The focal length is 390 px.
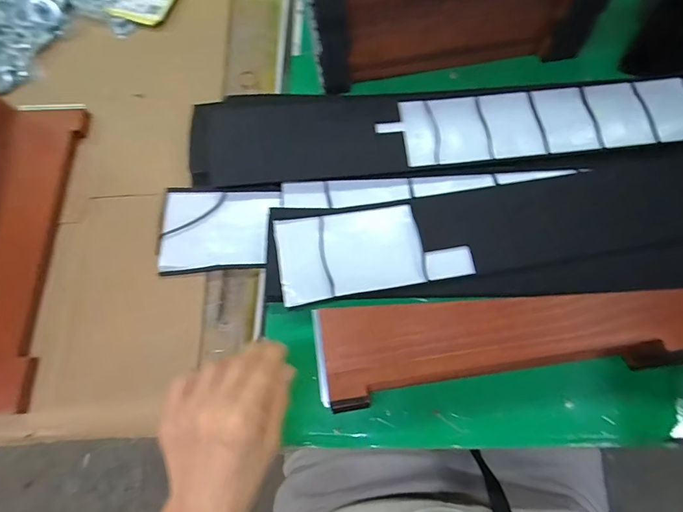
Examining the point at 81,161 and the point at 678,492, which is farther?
the point at 678,492

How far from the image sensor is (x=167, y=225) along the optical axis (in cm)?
43.9

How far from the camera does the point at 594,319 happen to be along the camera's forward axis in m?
0.338

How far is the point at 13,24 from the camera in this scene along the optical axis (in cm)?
52.6

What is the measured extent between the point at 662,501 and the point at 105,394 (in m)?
1.198

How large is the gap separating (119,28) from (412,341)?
1.868ft

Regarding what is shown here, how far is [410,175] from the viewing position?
0.448 meters

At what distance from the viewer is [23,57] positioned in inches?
20.64

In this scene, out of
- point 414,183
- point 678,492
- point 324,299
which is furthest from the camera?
point 678,492

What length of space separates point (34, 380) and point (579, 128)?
64.8 centimetres

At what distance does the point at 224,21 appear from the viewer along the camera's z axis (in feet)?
1.778

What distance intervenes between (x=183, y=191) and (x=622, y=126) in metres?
0.514

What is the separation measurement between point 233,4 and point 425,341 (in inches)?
21.48

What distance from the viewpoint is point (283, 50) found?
52.4cm

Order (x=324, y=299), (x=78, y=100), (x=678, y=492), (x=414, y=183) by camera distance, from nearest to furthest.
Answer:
(x=324, y=299) → (x=414, y=183) → (x=78, y=100) → (x=678, y=492)

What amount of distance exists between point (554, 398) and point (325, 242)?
29.6 centimetres

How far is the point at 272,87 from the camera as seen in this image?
0.509m

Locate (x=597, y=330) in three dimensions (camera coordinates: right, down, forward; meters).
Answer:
(0.231, 0.067, 0.337)

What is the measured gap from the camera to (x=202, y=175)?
446mm

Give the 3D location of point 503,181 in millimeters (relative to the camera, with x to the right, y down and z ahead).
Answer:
(190, -87, 441)

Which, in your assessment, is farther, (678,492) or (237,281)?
(678,492)

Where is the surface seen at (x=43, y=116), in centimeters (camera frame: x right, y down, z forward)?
(-35.2, -16.5, 47.5)

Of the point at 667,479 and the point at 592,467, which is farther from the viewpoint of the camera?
the point at 667,479
